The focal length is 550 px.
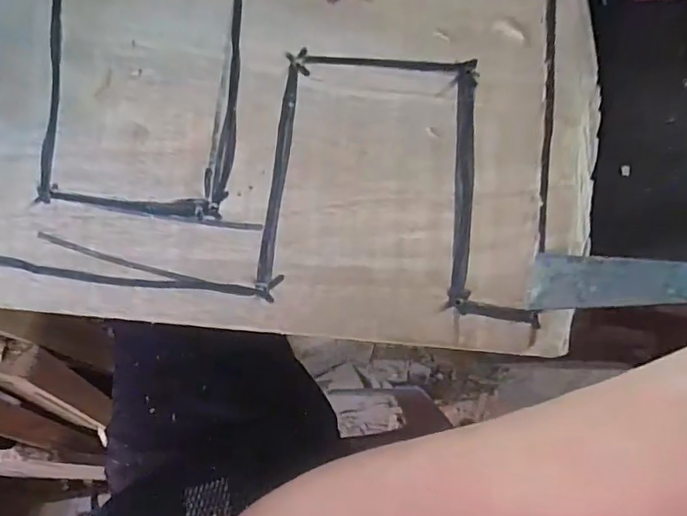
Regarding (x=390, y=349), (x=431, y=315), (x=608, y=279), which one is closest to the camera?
(x=608, y=279)

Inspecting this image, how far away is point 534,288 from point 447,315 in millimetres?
36

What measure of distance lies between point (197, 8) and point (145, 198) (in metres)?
0.090

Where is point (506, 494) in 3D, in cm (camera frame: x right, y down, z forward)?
(4.8, 7.0, 16.4)

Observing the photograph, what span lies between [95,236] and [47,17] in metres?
0.107

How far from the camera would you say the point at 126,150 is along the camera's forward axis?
0.807 ft

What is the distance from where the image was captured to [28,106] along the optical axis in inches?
9.70

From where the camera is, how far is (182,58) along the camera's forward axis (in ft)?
0.830

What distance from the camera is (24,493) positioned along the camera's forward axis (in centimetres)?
86.0

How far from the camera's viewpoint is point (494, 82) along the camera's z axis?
25.6cm

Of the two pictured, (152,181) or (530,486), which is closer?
(530,486)

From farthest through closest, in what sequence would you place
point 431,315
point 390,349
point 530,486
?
point 390,349, point 431,315, point 530,486

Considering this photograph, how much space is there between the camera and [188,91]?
0.822ft

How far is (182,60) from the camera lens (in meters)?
0.253

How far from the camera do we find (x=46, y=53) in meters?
0.251

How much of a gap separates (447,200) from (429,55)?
6.4 cm

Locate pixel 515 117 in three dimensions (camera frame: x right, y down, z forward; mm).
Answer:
(71, -59, 254)

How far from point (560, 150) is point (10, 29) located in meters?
0.253

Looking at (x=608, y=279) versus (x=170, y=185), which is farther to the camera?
(x=170, y=185)

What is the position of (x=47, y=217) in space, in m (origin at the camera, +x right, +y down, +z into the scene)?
(-0.135, -0.019, 0.238)

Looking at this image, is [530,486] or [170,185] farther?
[170,185]

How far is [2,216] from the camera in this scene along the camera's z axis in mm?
236

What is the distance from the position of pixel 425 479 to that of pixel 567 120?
0.165 meters
